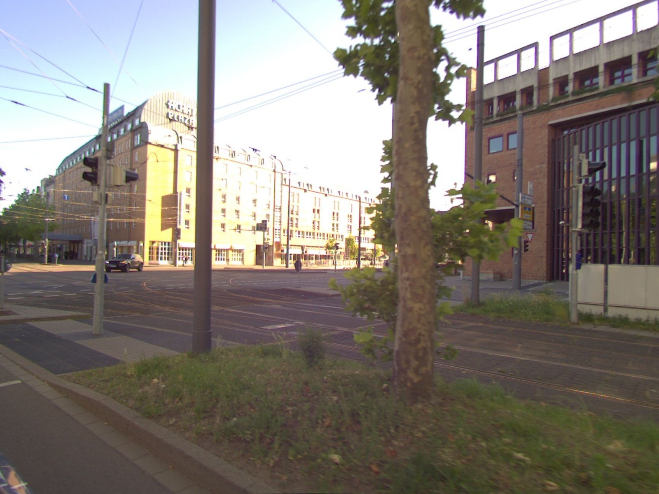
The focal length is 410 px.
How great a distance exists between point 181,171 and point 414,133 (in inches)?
2861

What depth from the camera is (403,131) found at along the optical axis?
3.34 metres

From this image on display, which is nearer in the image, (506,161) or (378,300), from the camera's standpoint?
(378,300)

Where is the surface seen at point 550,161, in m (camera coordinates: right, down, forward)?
(18.37, -6.86, 34.99)

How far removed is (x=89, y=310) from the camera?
1097 cm

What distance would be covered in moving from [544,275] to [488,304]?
80.2ft

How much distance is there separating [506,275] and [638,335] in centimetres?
2917

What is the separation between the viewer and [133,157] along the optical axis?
6914 cm

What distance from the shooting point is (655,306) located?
1076 cm

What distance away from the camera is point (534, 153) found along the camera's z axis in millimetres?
35488

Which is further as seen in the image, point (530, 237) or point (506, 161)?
point (506, 161)

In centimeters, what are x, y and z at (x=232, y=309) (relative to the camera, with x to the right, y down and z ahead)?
(-282, 176, 1180)

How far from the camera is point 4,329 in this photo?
7444 millimetres

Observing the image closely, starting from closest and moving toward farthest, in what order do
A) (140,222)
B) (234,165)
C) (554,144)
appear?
(554,144) → (140,222) → (234,165)

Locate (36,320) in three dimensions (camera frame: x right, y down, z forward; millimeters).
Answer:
(-6311, 1548, 8580)

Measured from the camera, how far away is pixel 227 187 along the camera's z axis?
255ft

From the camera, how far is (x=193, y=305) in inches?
489

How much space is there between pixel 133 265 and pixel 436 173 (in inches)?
1532

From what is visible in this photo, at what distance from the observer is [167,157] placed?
67946 mm

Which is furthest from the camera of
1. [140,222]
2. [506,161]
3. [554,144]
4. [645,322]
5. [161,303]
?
[140,222]

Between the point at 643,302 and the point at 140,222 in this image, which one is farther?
the point at 140,222

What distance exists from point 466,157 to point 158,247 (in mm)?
60446

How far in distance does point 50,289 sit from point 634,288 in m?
21.2
